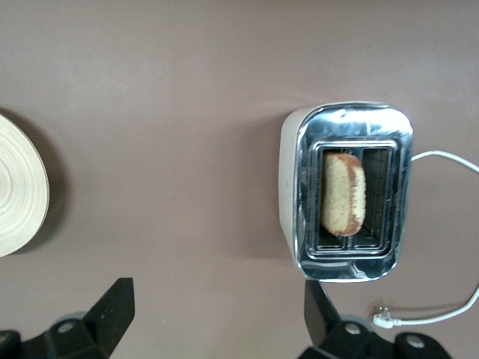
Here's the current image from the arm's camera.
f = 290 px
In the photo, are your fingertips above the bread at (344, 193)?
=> No
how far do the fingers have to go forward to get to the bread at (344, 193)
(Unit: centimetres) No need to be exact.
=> 19 centimetres
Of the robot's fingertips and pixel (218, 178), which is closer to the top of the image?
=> Pixel (218, 178)
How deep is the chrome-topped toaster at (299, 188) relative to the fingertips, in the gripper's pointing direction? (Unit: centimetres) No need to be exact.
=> 22 centimetres
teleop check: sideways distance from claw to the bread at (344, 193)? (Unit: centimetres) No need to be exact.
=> Right: 14 centimetres
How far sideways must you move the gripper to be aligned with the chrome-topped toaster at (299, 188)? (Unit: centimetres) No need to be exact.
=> Right: 9 centimetres
